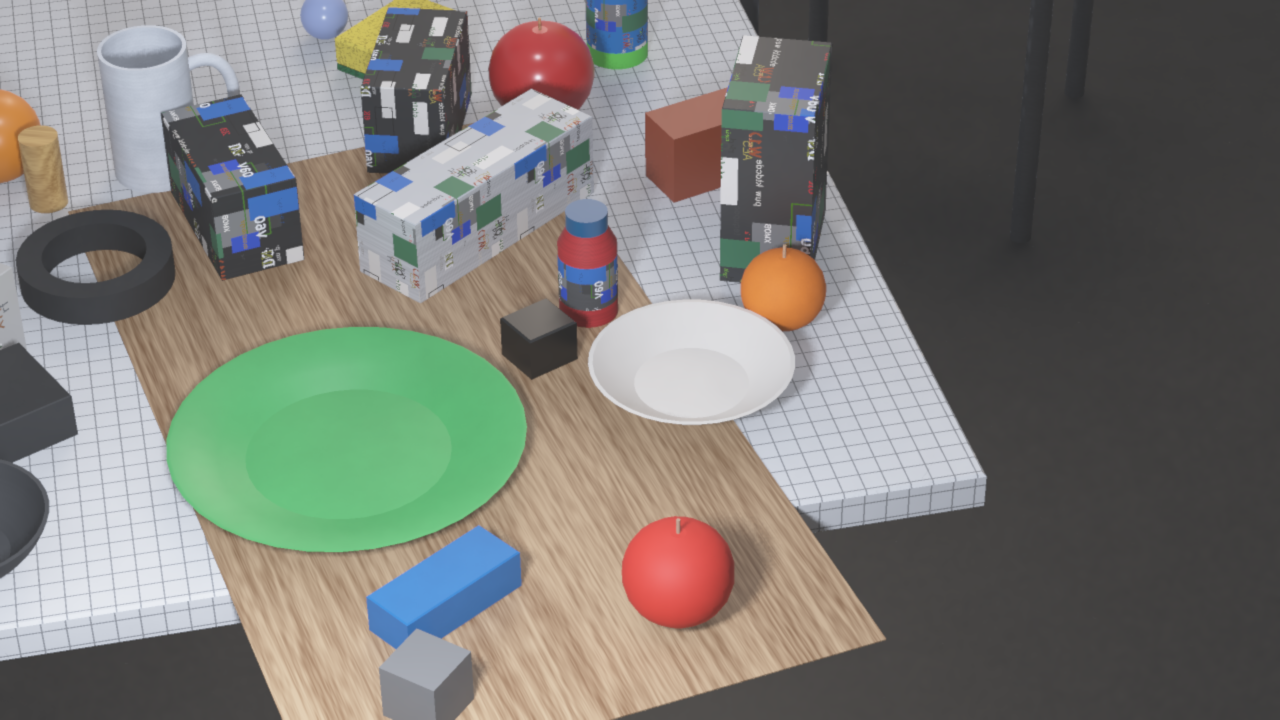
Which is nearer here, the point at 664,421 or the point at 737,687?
the point at 664,421

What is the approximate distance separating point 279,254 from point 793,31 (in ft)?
6.981

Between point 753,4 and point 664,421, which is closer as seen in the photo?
point 664,421

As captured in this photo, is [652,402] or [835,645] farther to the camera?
[652,402]

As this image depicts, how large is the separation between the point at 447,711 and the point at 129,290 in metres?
0.489

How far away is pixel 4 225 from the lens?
6.748ft

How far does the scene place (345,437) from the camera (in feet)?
6.041

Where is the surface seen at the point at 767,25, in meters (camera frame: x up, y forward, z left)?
(0.498, 4.046, -0.190)

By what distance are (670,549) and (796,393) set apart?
0.855 feet

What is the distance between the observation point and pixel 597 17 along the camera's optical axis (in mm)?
2207

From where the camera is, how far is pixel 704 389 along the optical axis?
74.03 inches

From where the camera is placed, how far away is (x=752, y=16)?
3.517 metres

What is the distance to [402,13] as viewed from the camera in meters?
2.149

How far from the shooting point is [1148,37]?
157.85 inches

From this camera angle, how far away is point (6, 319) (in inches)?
74.50

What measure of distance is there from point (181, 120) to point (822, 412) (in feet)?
1.780

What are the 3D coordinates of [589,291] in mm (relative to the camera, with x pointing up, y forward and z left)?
(49, 1926, 36)
